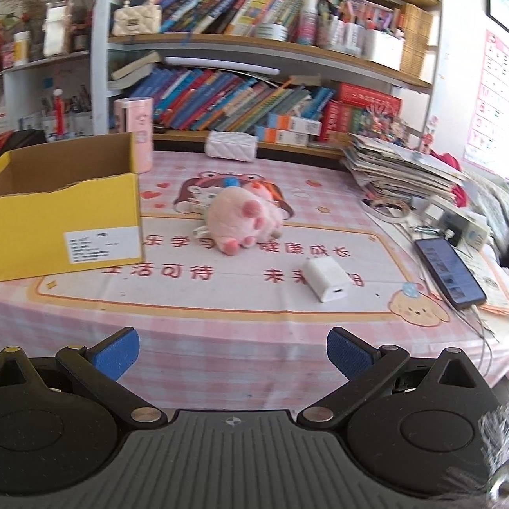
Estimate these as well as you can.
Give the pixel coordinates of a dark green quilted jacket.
Not in the image.
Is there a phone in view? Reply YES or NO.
YES.
